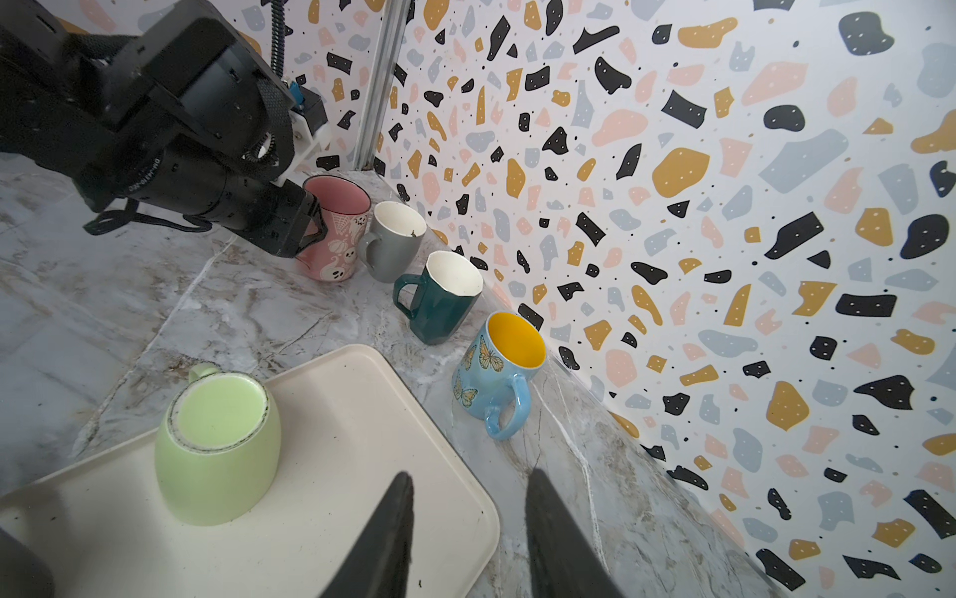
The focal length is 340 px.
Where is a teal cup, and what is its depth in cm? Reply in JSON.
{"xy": [456, 297], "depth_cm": 42.4}
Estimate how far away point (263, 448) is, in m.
0.248
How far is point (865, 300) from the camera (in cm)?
38.0
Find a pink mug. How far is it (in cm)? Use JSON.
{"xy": [326, 260], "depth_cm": 46.1}
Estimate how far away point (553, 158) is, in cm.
55.4
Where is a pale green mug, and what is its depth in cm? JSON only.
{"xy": [220, 430], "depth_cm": 22.4}
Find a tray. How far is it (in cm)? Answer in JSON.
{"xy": [91, 518], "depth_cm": 24.4}
